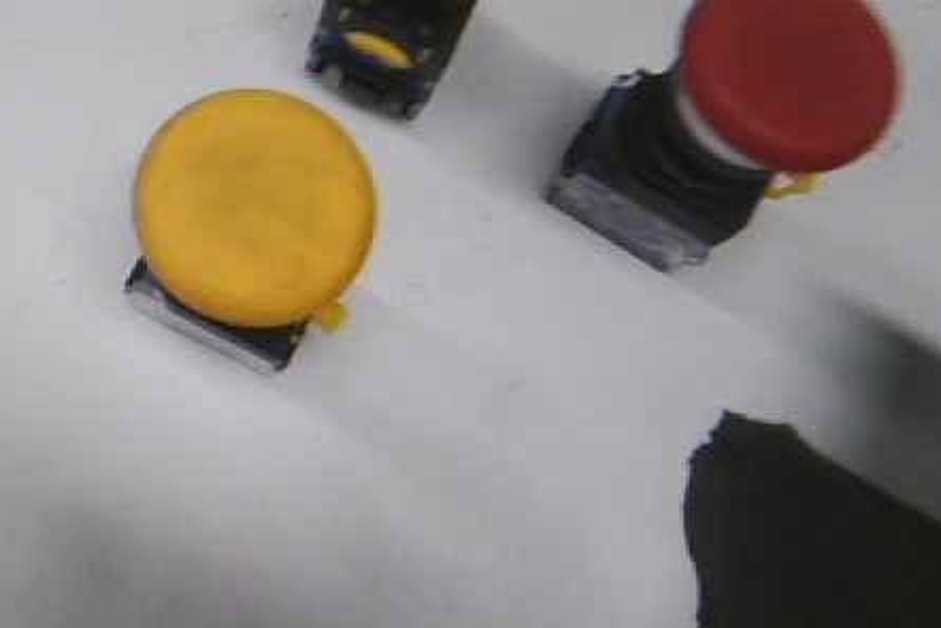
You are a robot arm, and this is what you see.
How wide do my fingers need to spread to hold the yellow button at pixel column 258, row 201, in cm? 3.7
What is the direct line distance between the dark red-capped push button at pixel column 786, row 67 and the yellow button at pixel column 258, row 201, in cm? 9.3
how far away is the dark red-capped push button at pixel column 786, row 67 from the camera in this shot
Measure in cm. 17.8
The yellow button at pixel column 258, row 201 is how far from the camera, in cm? 16.1
